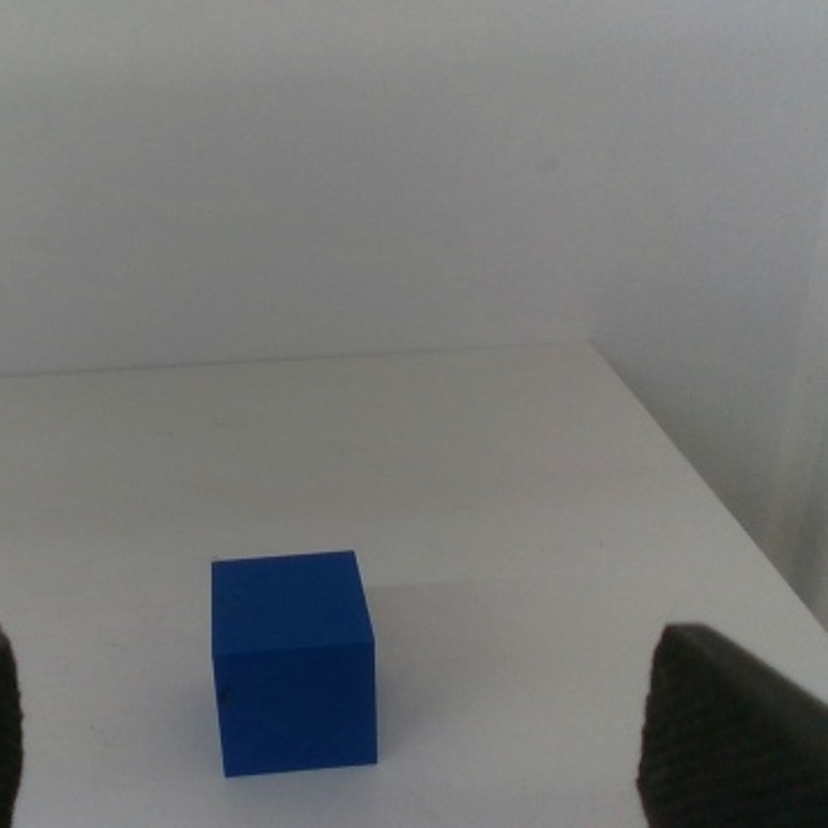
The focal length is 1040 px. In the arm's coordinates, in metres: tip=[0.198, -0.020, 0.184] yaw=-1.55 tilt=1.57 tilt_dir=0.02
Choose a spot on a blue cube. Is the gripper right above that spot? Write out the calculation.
Blue cube: pixel (293, 658)
Spot straight below the gripper: below the image
Offset right in the image ≈ -0.012 m
Offset up in the image ≈ 0.168 m
Image right, in the arm's axes = (cos(yaw), sin(yaw)) = (cos(-1.55), sin(-1.55)) = (0.021, -1.000)
Image up, in the arm's axes = (-sin(yaw), cos(yaw)) = (1.000, 0.021)
Move = offset right × image right + offset up × image up = -0.012 × (0.021, -1.000) + 0.168 × (1.000, 0.021) = (0.168, 0.016) m
Target = tip + move = (0.198, -0.020) + (0.168, 0.016) = (0.366, -0.004) m
Length of the move = √(0.168² + 0.016²) = 0.169 m
Lined up (within 0.02 m)? 0.169 ≥ 0.02, so no
